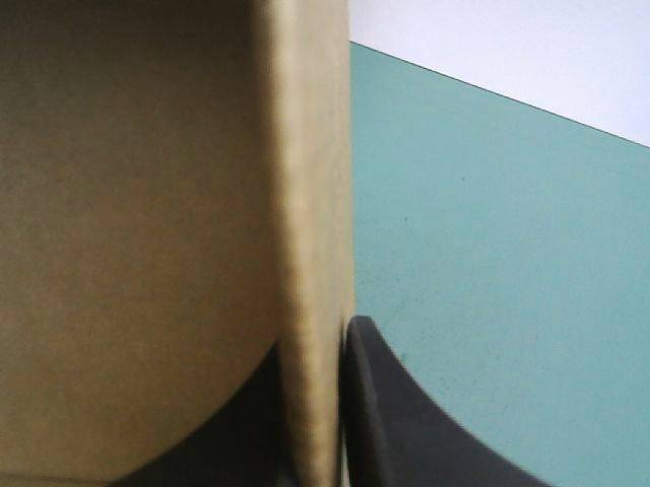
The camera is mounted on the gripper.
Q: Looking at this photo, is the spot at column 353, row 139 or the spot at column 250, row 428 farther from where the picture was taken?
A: The spot at column 353, row 139.
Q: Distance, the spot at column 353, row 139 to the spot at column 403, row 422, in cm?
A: 51.3 centimeters.
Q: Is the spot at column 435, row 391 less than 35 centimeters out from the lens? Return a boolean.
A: False
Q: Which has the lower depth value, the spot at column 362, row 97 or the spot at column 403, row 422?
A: The spot at column 403, row 422.
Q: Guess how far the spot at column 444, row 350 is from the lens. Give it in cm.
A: 47.7 centimeters.
